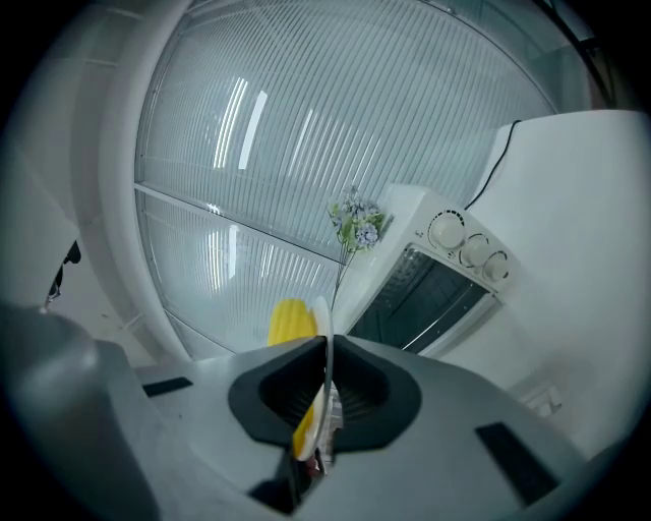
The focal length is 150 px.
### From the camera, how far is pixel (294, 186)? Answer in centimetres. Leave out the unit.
45.6

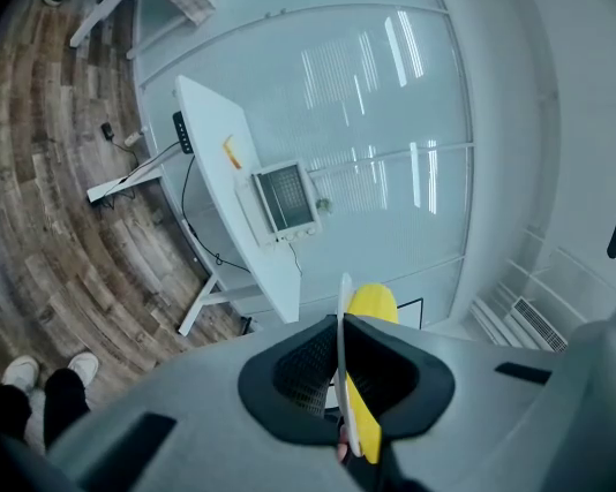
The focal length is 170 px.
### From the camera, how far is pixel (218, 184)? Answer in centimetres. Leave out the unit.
57.9

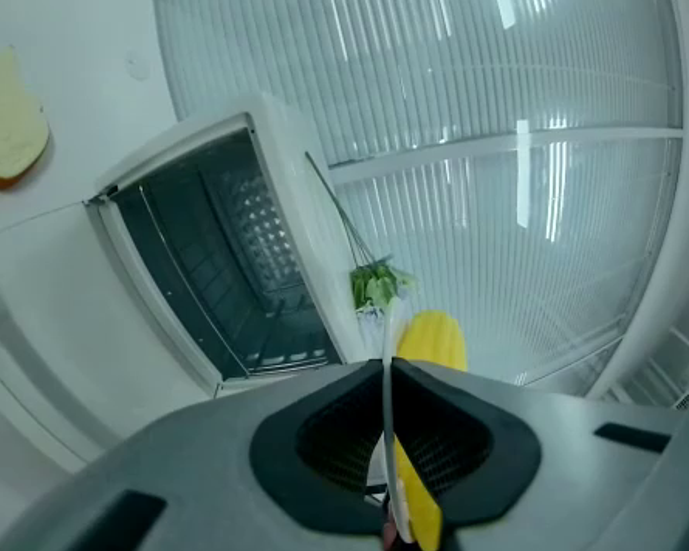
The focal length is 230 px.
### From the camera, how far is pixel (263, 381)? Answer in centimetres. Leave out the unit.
35.8

